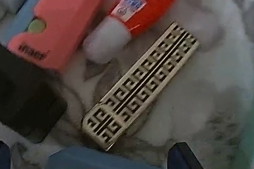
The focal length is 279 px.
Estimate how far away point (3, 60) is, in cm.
11.1
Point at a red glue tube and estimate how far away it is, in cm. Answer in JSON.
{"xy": [138, 11], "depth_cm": 15.2}
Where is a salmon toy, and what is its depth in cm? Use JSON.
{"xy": [61, 20], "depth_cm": 15.2}
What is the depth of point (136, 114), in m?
0.136
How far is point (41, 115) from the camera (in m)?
0.127
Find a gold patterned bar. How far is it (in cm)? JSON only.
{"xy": [142, 85], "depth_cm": 14.1}
